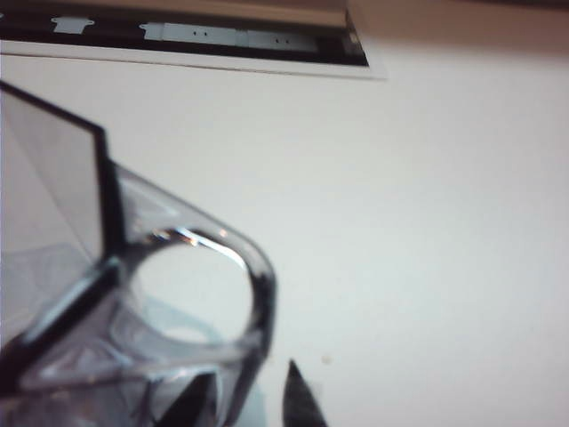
> Out of the point at (x=41, y=108) and the point at (x=48, y=225), which is closer in?
the point at (x=48, y=225)
> The point at (x=116, y=384) is how far from the camera?
6.3 in
> Along the viewing direction, how far away is the cup at pixel (x=133, y=347)?
6.6 in
> Depth estimate for the point at (x=304, y=308), please.
7.0 in
> Quick check: how far is the point at (x=364, y=379) from the cup at pixel (x=133, y=347)?
3.7 in
> So how far away from us is the point at (x=45, y=342) in this picture?
6.6 in
> So how far away from us is the point at (x=364, y=379) in this picture?
6.3 in
> distance from the point at (x=83, y=347) to the point at (x=45, y=342)?
0.6 in
